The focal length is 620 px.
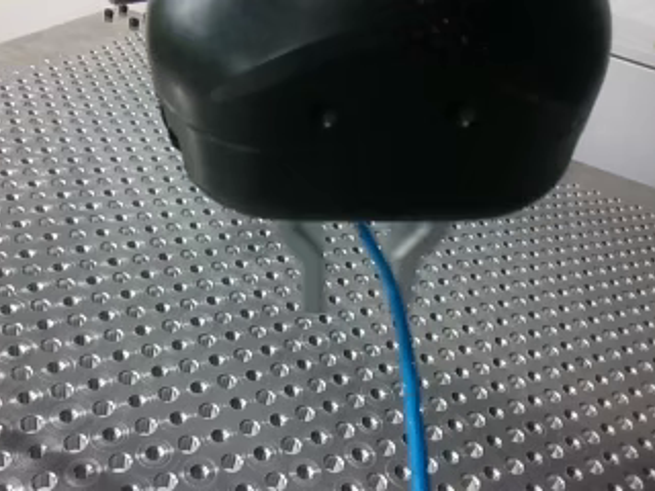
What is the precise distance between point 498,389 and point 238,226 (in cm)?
18.8

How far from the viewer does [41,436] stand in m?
0.246

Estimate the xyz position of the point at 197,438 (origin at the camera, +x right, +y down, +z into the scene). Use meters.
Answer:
(-0.056, 0.083, 0.265)

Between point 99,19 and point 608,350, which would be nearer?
point 608,350

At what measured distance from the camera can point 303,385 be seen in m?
0.305

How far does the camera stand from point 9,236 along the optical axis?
0.339 meters

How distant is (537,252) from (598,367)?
0.395 feet

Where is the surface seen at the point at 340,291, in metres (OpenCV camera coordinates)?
(0.008, 0.028, 0.375)

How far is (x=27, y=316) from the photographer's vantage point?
29.6 cm

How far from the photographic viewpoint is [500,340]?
379 millimetres

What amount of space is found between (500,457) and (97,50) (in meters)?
0.504

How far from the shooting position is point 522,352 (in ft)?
1.221

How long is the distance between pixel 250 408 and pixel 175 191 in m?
0.191

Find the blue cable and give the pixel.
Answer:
(410, 391)

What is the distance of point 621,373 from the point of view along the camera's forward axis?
1.247 ft

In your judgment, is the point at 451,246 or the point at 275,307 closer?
the point at 275,307

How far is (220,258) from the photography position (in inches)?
14.64

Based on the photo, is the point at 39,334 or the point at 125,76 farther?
the point at 125,76
